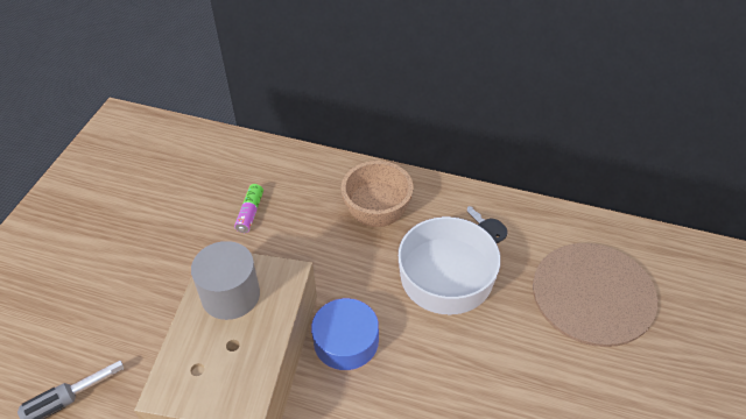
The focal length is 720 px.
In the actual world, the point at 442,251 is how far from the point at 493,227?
2.2 inches
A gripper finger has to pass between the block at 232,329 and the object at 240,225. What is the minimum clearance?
2.2 inches
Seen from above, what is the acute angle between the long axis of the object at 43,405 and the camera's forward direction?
57°
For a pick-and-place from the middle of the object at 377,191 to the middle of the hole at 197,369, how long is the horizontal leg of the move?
9.4 inches
